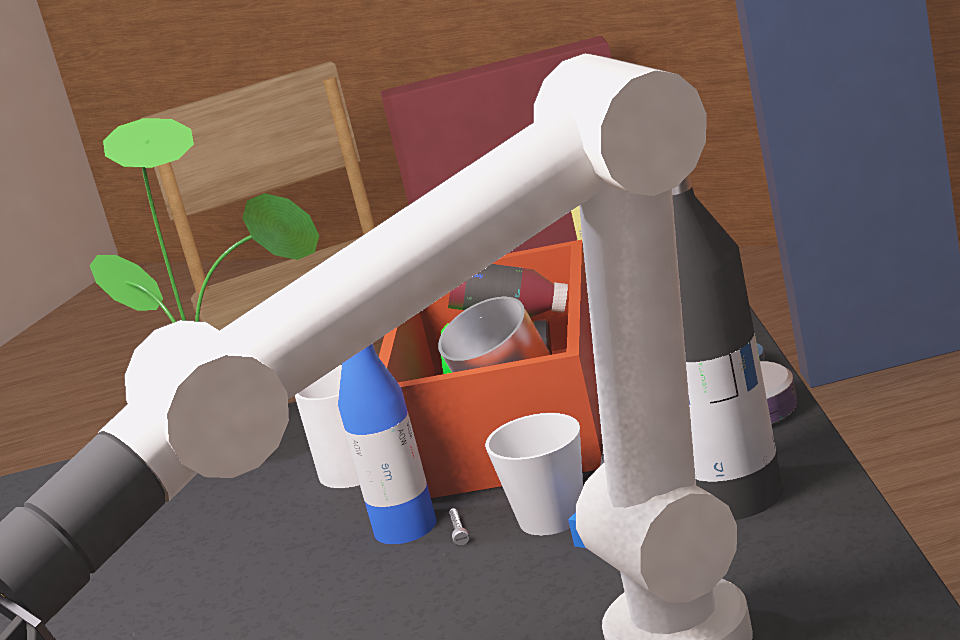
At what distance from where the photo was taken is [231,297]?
385.7cm

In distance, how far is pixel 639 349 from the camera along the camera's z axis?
133.4cm

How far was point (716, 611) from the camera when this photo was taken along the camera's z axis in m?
1.428

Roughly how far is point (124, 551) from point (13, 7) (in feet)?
12.567

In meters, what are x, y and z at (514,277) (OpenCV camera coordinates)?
(0.035, -0.043, 1.885)

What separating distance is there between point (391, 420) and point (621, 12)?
10.075 feet

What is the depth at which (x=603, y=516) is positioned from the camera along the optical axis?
1402 millimetres

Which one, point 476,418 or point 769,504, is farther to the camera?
point 476,418

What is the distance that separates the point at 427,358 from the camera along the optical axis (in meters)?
2.012

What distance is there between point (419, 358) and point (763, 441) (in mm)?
479

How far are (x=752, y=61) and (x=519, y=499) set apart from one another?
216.6 centimetres

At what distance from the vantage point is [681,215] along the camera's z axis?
153.6 cm

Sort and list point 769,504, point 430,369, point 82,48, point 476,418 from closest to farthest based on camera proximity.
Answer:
point 769,504 < point 476,418 < point 430,369 < point 82,48

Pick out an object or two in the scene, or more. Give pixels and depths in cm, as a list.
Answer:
- bottle (723,365): 156.3 cm

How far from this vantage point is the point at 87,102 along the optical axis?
551.8 centimetres

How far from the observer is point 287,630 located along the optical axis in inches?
63.64

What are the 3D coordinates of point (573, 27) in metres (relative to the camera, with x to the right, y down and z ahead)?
(0.235, -0.736, 4.671)

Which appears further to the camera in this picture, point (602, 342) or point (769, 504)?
point (769, 504)
